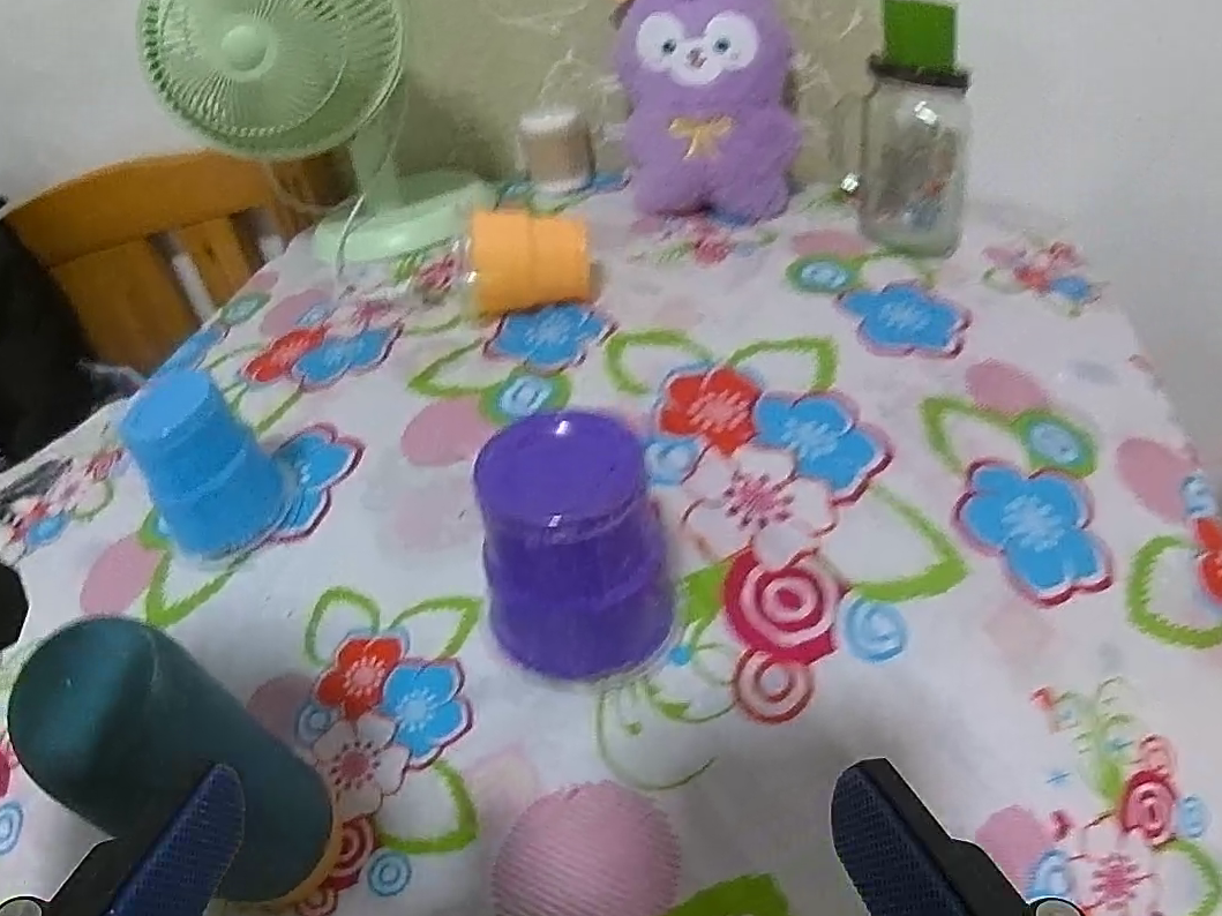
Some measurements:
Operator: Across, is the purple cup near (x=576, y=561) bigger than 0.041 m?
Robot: Yes.
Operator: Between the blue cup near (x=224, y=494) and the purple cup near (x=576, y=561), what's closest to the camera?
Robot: Closer: the purple cup
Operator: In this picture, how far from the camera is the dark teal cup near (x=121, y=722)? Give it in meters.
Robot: The camera is 0.146 m from the dark teal cup near (x=121, y=722).
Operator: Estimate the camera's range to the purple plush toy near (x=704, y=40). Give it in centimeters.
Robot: I'd say 41.2 cm.
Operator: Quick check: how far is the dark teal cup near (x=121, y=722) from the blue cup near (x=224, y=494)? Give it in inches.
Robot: Close to 7.3 in.
